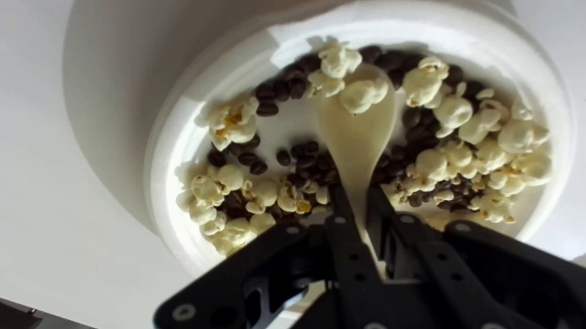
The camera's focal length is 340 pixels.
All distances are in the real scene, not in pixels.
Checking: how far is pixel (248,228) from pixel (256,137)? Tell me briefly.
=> Pixel (248,228) and pixel (256,137) are 2.3 inches apart.
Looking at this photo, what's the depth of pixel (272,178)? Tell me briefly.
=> Pixel (272,178) lies at roughly 7.4 inches from the camera.
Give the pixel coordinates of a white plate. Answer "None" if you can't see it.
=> (165,183)
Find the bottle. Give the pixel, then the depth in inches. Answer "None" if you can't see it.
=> None
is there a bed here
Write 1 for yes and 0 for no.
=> 0
